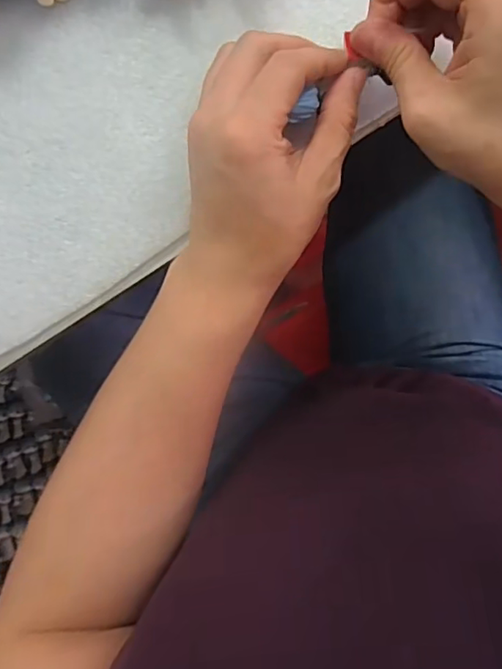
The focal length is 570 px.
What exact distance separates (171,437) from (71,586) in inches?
2.97

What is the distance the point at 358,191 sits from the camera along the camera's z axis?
508 millimetres

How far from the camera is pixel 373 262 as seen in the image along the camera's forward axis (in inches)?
19.79

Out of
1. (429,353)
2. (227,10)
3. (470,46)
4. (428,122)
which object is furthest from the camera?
(429,353)

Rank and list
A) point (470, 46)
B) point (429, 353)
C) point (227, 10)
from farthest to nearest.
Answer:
point (429, 353) > point (227, 10) > point (470, 46)

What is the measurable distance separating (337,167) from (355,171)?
279 millimetres

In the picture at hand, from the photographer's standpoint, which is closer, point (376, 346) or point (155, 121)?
point (155, 121)

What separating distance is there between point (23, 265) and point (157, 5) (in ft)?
0.465

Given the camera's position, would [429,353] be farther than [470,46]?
Yes

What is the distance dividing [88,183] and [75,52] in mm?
63

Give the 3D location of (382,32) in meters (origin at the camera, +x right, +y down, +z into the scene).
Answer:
(0.056, -0.130, 0.225)

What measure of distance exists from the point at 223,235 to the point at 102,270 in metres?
0.077

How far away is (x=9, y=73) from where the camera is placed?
26.9cm

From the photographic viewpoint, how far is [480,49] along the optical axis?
0.639ft

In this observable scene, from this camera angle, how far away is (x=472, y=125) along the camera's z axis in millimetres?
210

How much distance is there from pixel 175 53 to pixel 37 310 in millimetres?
142

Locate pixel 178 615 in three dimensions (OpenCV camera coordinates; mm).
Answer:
(-26, 106, 242)

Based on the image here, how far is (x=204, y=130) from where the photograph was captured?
0.222 metres

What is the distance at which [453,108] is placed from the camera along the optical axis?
0.693 feet

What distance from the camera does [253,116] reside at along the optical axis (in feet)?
0.695

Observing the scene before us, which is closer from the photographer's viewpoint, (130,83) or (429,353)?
(130,83)

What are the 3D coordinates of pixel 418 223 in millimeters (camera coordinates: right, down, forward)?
(144, -97, 472)

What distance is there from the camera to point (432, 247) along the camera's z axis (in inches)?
18.55
